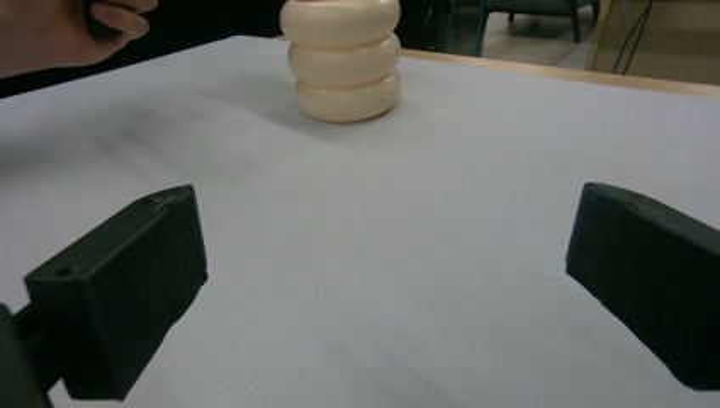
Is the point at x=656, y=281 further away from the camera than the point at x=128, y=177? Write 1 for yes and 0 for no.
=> 0
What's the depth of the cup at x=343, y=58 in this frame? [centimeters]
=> approximately 29.8 centimeters
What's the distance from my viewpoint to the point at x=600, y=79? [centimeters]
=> approximately 42.2 centimeters
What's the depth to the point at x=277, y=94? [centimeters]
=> approximately 41.7 centimeters
